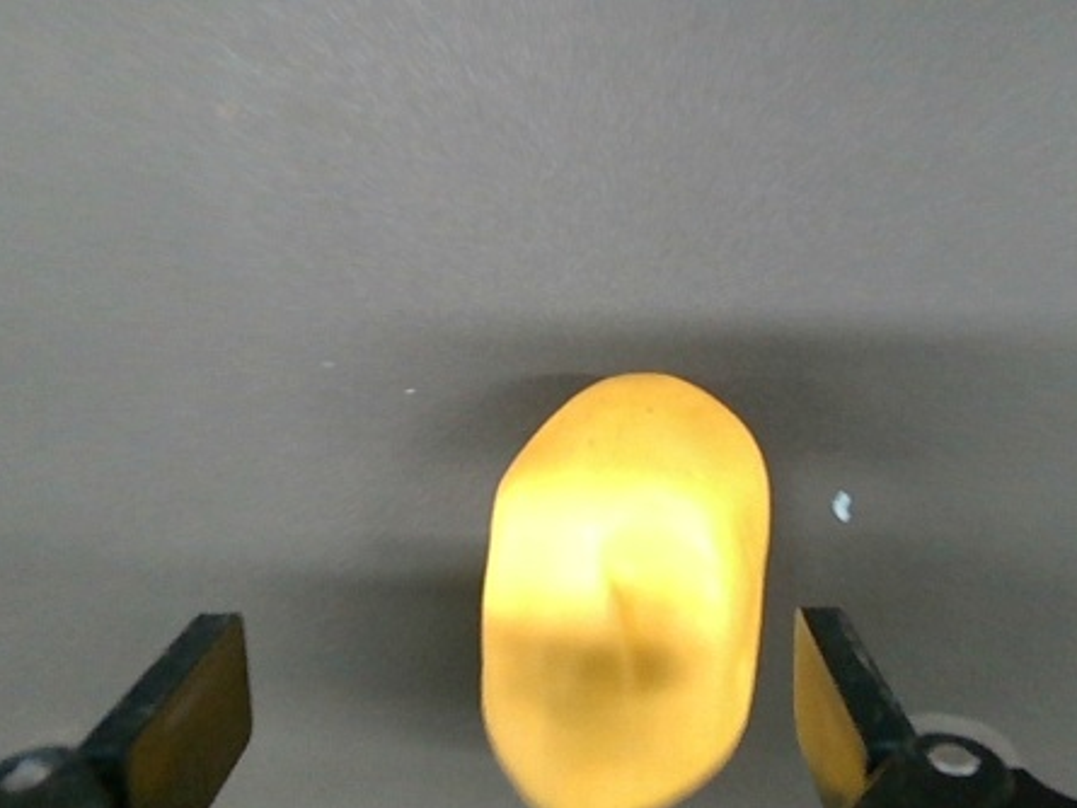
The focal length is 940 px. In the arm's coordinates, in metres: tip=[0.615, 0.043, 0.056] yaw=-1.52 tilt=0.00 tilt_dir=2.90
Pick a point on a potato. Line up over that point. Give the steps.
Potato: at (628, 598)
Spot straight below the gripper: (526, 659)
Error right in the picture ≈ 0.019 m
Error up in the picture ≈ 0.012 m
Picture right, in the arm's axes = (cos(yaw), sin(yaw)) = (cos(-1.52), sin(-1.52)) = (0.051, -0.999)
Picture up, in the arm's axes = (-sin(yaw), cos(yaw)) = (0.999, 0.051)
Move = error right × picture right + error up × picture up = 0.019 × (0.051, -0.999) + 0.012 × (0.999, 0.051) = (0.013, -0.018) m
New position = tip + move = (0.615, 0.043) + (0.013, -0.018) = (0.628, 0.025) m
Length of the move = √(0.013² + (-0.018)²) = 0.022 m
Lined up before the move (within 0.02 m)? 0.022 ≥ 0.02, so no
